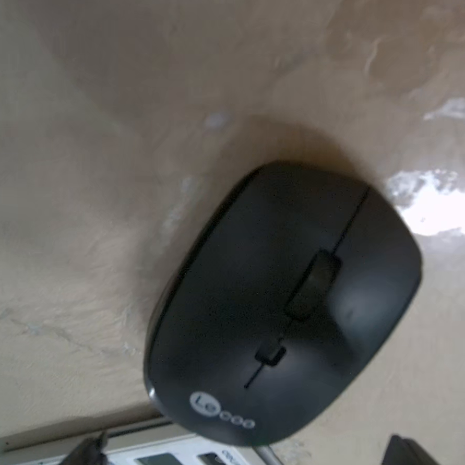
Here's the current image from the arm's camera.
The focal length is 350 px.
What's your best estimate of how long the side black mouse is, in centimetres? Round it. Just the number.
8
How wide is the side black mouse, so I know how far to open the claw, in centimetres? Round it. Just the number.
6
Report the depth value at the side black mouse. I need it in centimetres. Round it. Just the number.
9
